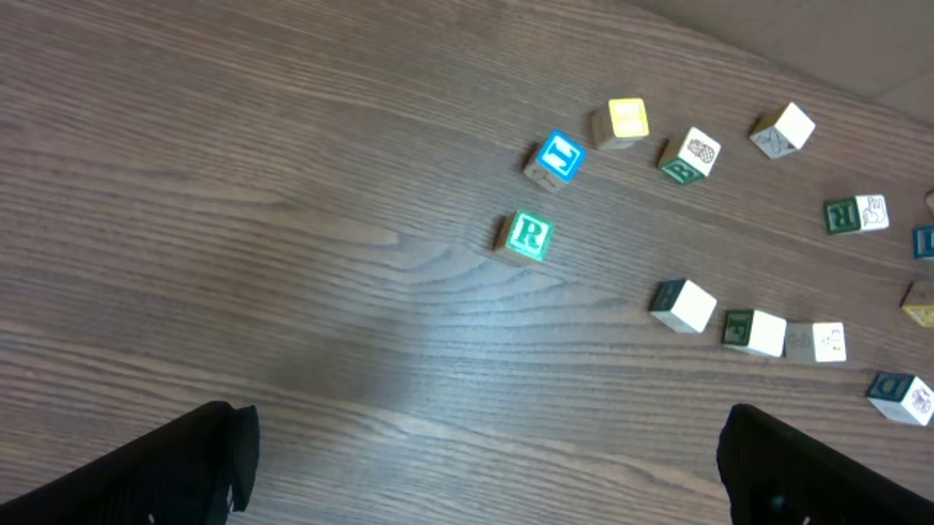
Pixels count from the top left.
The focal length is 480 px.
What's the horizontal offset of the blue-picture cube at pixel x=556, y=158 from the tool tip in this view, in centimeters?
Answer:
6.5 to the right
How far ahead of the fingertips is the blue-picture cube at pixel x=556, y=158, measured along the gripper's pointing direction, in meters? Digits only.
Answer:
0.273
